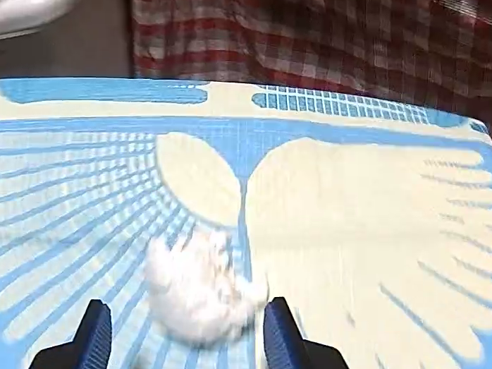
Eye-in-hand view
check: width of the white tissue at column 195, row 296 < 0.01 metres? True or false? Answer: False
